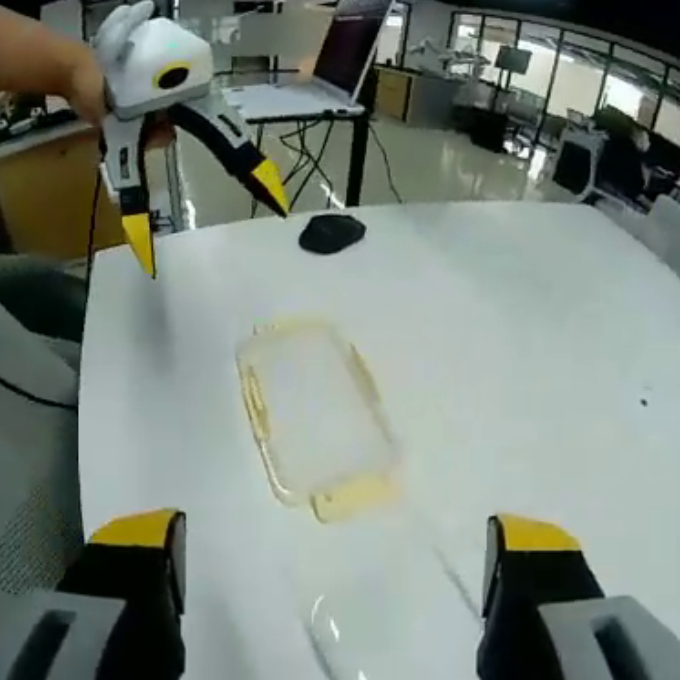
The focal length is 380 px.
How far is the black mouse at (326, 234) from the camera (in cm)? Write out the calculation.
Actual size ≈ 9.4 cm
Edges: (299, 234), (365, 234)
Size in the image = 365 - 299 = 66 px
Distance from the camera = focal length × actual size / size in the image = 380 × 9.4 / 66 = 54.1 cm
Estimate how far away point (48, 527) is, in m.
0.220
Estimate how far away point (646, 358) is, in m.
0.420
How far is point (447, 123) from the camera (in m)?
4.383
